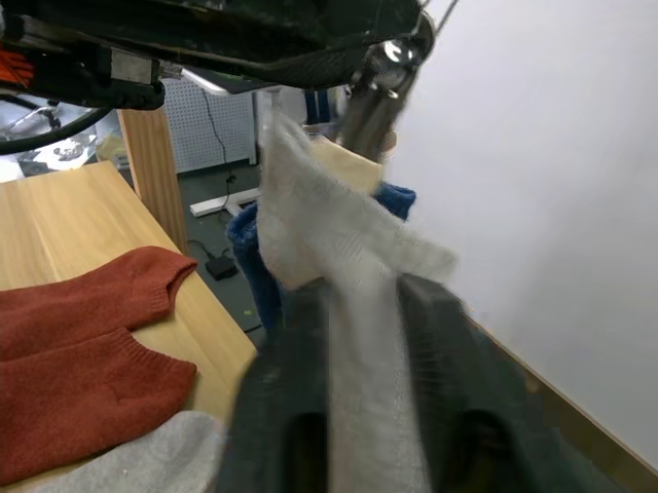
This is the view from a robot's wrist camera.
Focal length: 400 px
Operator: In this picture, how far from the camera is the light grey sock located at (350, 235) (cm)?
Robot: approx. 10.3 cm
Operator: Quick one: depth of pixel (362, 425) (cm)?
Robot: approx. 8.4 cm
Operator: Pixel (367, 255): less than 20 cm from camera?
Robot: yep
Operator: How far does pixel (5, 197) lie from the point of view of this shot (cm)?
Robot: approx. 48.1 cm
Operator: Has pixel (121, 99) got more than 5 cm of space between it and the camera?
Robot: yep
